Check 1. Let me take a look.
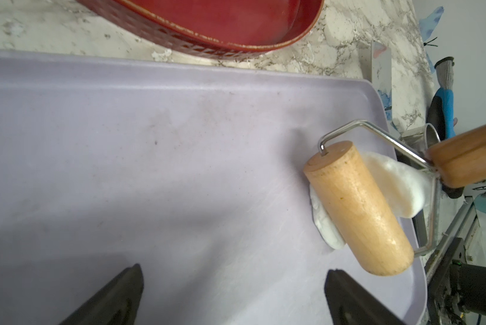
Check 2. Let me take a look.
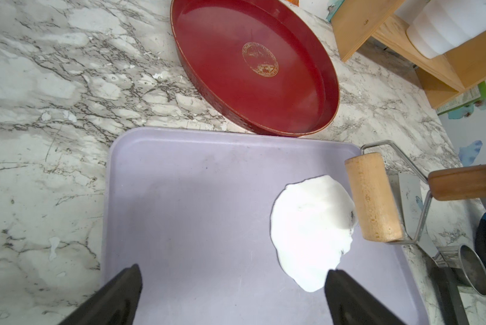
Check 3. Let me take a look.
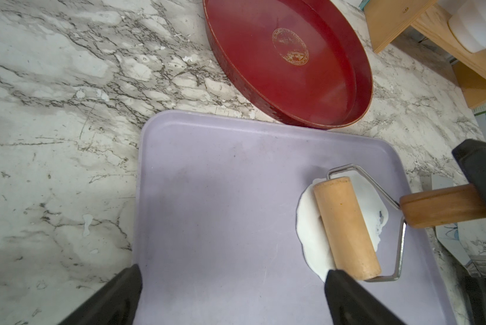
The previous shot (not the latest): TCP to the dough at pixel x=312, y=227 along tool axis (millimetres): 132
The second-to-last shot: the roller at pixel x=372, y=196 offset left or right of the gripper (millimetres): 153 to the right
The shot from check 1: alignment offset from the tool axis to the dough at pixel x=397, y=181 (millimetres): 122 to the right, 12 up
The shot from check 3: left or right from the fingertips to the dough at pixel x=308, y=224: right
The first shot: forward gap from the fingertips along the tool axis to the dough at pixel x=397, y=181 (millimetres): 63
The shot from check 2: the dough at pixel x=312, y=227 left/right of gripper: right
